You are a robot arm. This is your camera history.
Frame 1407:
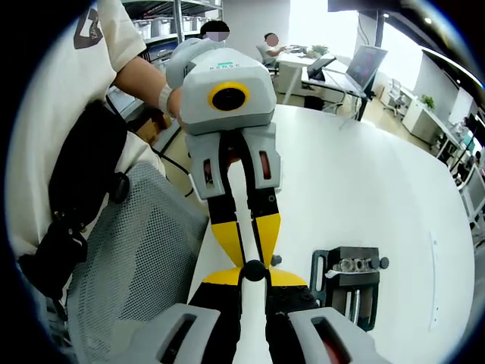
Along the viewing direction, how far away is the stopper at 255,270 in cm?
11.1cm.
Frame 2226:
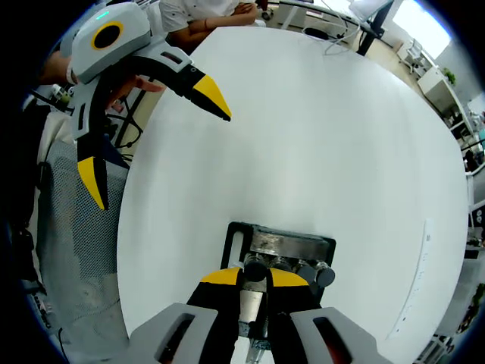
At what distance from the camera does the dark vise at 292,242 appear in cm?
14.4cm.
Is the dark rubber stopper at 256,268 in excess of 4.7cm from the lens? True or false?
True.
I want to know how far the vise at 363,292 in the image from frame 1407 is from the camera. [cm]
16.0cm.
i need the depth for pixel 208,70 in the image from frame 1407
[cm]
7.7cm.
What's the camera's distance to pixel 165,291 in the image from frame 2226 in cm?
17.4cm.
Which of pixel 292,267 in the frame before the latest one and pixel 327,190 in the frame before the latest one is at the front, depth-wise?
Pixel 292,267 in the frame before the latest one.
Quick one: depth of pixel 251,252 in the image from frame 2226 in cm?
14.5cm.
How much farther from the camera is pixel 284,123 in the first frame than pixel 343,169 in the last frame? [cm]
25.4cm.
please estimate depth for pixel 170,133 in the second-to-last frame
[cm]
148.2cm.
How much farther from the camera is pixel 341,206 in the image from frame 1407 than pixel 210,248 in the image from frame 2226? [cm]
9.7cm.
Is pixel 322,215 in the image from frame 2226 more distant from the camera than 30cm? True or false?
False.
